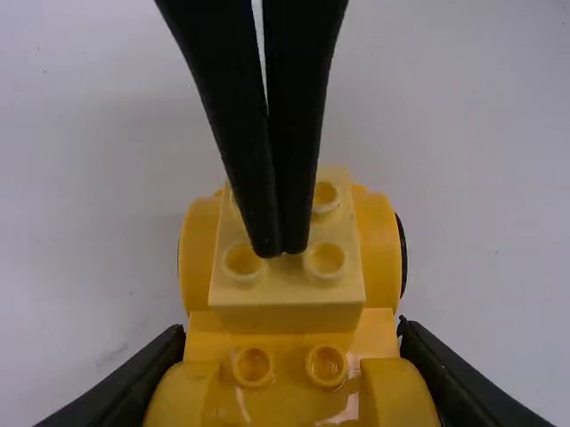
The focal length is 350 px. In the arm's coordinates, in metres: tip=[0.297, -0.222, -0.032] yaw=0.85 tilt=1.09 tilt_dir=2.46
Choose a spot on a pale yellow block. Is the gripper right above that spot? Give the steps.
Pale yellow block: pixel (287, 289)
Where the gripper would land: (294, 342)
Error right in the image ≈ 0.001 m
Error up in the image ≈ 0.003 m
Image right, in the arm's axes = (cos(yaw), sin(yaw)) = (cos(0.85), sin(0.85)) = (0.660, 0.751)
Image up, in the arm's axes = (-sin(yaw), cos(yaw)) = (-0.751, 0.660)
Move = error right · image right + error up · image up = 0.001 · (0.660, 0.751) + 0.003 · (-0.751, 0.660) = (-0.002, 0.003) m
New position = tip + move = (0.297, -0.222) + (-0.002, 0.003) = (0.295, -0.219) m
Length of the move = √((-0.002)² + 0.003²) = 0.004 m
Lined up (within 0.02 m)? 0.004 < 0.02, so yes
